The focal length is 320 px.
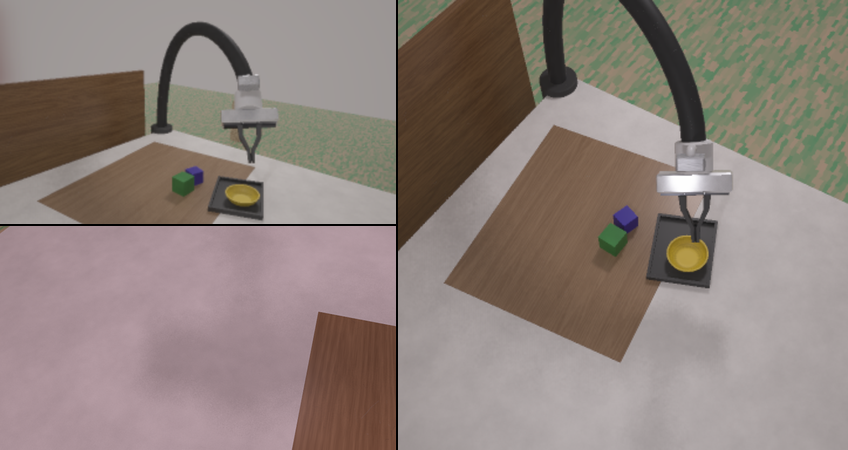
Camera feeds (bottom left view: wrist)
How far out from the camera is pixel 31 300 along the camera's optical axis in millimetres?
400

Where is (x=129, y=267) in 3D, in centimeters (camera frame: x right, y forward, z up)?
(-8.9, 42.1, 9.3)

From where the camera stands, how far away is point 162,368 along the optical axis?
12.68 inches

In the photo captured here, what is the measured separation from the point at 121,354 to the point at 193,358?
7.7 cm

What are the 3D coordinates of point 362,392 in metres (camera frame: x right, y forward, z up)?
(0.146, 0.286, -0.048)

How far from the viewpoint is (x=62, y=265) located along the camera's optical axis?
1.433 feet

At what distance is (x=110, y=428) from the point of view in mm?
289

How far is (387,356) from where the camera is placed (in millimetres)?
305

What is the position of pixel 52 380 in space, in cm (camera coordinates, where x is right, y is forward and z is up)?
(-14.8, 32.6, -4.3)

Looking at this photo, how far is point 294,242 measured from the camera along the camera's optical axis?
0.418m

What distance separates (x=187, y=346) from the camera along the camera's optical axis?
335 mm

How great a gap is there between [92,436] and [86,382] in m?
0.059

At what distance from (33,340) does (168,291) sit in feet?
0.533

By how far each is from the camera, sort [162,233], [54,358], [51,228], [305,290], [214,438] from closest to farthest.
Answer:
[214,438]
[54,358]
[305,290]
[162,233]
[51,228]

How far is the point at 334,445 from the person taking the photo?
0.261 metres

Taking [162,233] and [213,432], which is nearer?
[213,432]

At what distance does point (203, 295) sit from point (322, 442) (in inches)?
7.88

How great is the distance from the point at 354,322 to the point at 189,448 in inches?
8.30

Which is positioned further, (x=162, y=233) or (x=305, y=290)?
(x=162, y=233)

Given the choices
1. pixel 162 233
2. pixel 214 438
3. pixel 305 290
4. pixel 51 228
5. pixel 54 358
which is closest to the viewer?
pixel 214 438

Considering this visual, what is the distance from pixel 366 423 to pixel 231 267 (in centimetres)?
23.0

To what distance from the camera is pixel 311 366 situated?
306 mm
